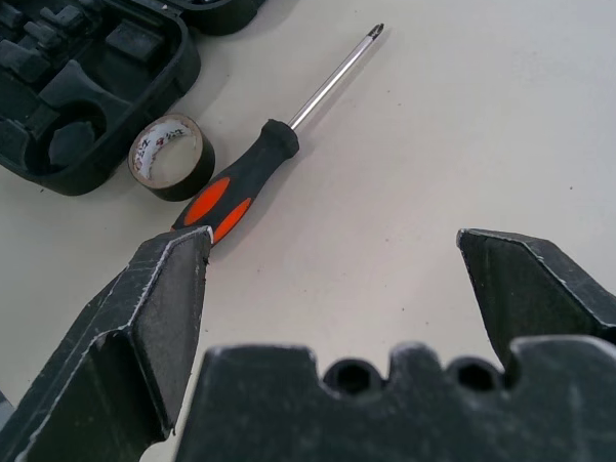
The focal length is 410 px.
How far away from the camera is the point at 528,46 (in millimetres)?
245

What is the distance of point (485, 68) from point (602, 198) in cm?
10.0

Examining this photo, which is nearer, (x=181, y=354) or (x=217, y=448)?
(x=217, y=448)

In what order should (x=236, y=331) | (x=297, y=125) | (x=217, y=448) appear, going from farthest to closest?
(x=297, y=125) → (x=236, y=331) → (x=217, y=448)

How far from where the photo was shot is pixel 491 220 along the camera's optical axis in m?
0.209

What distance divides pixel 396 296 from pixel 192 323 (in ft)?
0.452

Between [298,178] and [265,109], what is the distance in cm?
5.7

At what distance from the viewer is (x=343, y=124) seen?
0.247m

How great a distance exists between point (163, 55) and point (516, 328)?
0.283m

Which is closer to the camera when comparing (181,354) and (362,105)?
(181,354)

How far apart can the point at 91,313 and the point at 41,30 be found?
0.319 meters

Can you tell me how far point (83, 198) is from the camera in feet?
0.865

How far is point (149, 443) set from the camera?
0.224ft

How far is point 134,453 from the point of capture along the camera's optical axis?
0.064 meters

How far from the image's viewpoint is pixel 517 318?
80mm

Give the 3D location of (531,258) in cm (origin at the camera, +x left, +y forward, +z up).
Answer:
(-4.0, 7.3, -0.5)

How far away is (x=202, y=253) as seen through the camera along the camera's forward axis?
0.323 ft

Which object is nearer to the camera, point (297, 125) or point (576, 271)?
point (576, 271)

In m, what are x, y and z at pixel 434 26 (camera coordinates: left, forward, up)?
(-0.082, 0.263, 0.133)

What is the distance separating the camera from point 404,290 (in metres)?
0.205

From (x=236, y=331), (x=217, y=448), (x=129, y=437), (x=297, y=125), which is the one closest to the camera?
(x=217, y=448)

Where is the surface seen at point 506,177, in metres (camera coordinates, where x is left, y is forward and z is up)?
(-0.106, 0.216, 0.029)

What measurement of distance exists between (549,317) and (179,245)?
0.069 m
